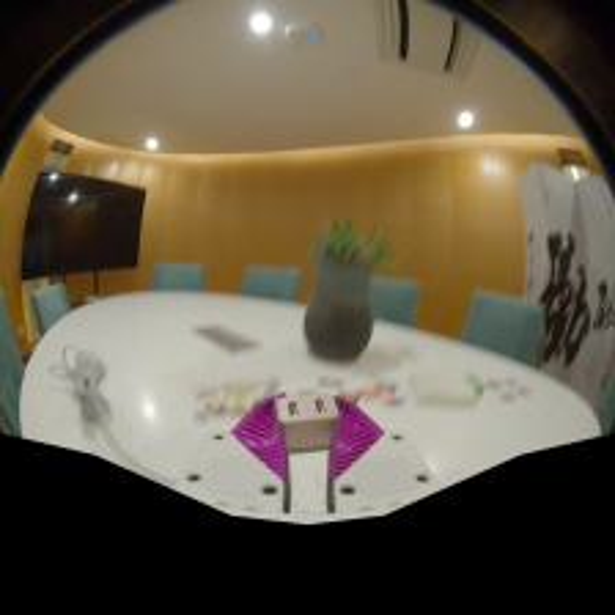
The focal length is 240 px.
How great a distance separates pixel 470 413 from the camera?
1.231 feet

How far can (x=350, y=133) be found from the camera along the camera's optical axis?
7.494ft

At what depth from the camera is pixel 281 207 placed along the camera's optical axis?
3164mm

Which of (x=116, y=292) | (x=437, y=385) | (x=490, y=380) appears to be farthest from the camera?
(x=116, y=292)

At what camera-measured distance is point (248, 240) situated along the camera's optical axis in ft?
10.683

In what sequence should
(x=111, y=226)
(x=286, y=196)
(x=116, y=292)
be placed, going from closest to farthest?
(x=111, y=226) → (x=116, y=292) → (x=286, y=196)

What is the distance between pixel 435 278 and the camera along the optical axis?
2.345 m

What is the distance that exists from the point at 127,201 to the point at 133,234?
427 mm

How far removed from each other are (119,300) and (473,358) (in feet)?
6.364

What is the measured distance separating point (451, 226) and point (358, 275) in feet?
7.291

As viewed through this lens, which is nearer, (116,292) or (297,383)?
(297,383)

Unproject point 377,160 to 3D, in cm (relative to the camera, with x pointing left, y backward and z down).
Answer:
(-88.3, -255.1, -185.4)

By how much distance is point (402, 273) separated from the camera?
2592 mm

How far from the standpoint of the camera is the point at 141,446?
0.238 metres

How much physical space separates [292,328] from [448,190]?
2.364m

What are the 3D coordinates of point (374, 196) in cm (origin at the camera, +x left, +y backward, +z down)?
(-82.4, -266.8, -136.1)

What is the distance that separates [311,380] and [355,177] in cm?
297.1

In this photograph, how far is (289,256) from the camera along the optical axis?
10.652 ft

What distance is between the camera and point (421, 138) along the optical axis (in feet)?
6.882

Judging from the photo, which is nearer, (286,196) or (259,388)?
(259,388)

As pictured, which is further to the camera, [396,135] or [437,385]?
[396,135]

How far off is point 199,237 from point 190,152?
134.3cm

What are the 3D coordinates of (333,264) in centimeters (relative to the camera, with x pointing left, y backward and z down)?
(-6.3, -58.7, -10.3)
